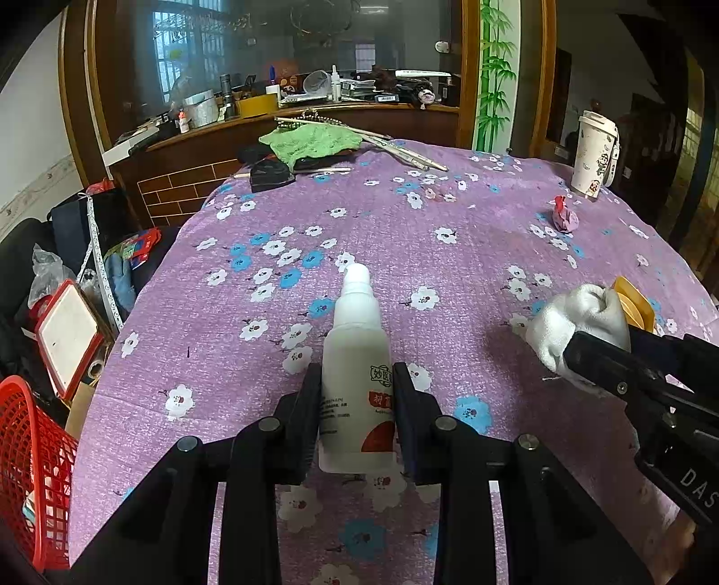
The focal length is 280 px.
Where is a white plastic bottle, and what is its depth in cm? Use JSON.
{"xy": [355, 360], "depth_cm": 10.4}
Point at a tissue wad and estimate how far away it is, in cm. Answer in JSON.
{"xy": [580, 320], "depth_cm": 9.4}
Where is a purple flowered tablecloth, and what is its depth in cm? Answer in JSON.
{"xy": [450, 252], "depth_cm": 24.9}
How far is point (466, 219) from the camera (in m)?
0.293
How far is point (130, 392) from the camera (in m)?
0.146
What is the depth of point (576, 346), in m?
0.094
